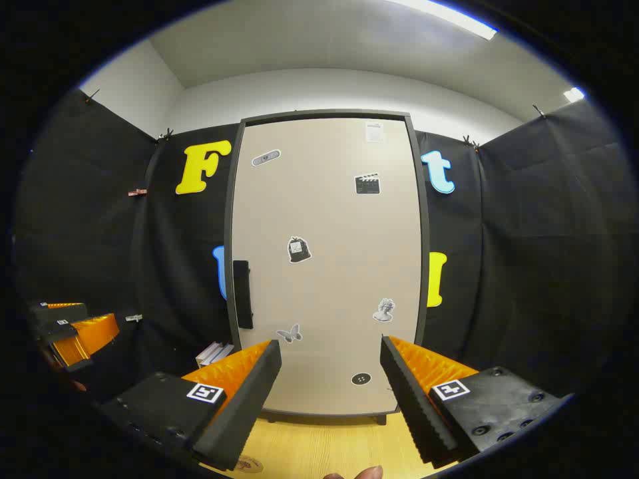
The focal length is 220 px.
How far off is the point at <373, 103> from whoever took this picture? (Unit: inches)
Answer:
approx. 41.3 inches
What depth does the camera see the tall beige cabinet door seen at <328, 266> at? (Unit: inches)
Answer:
approx. 13.9 inches
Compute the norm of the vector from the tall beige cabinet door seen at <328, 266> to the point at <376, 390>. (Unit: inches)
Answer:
approx. 13.2 inches
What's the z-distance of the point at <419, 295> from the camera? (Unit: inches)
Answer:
approx. 13.5 inches
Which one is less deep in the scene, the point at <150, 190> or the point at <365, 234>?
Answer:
the point at <365, 234>
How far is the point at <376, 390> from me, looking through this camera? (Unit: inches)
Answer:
approx. 13.5 inches
